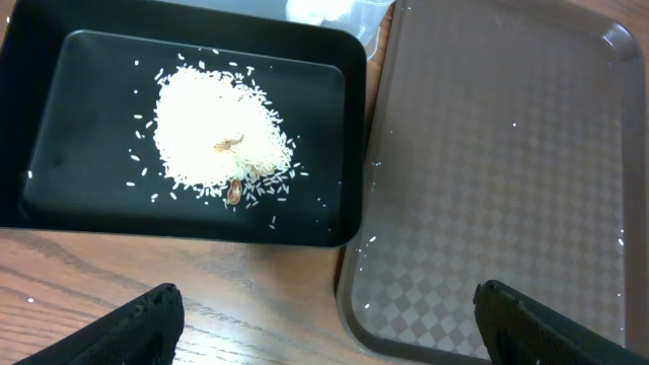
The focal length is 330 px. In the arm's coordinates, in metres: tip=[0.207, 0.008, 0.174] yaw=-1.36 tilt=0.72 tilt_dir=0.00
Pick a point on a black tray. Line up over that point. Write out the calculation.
Black tray: pixel (77, 42)
Where the gripper would land: (283, 276)
Offset right in the image: about -0.186 m
Offset up in the image: about 0.194 m
Image right, in the arm's axes = (cos(yaw), sin(yaw)) = (cos(-1.36), sin(-1.36)) = (0.209, -0.978)
Image up, in the arm's axes = (-sin(yaw), cos(yaw)) = (0.978, 0.209)
Move = offset right * image right + offset up * image up = -0.186 * (0.209, -0.978) + 0.194 * (0.978, 0.209) = (0.151, 0.222) m
Goal = tip + move = (0.207, 0.008) + (0.151, 0.222) = (0.358, 0.230) m
Length of the move = sqrt(0.151^2 + 0.222^2) = 0.268 m
Lined up before the move (within 0.02 m)? 0.268 >= 0.02, so no
